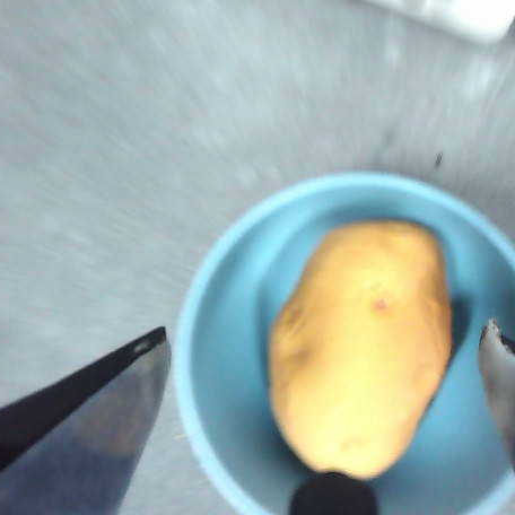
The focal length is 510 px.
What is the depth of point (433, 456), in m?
0.19
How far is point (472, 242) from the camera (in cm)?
18.2
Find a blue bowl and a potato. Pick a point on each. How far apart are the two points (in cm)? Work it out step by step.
Blue bowl: pixel (455, 470), depth ≈ 18.1 cm
Potato: pixel (359, 348), depth ≈ 16.6 cm
Difference in the image plane ≈ 5.8 cm
Depth difference = 18.1 - 16.6 = 1.5 cm
Straight-line distance = √(difference in the image plane² + depth difference²) = √(5.8² + 1.5²) = 6.0 cm
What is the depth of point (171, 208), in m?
0.24
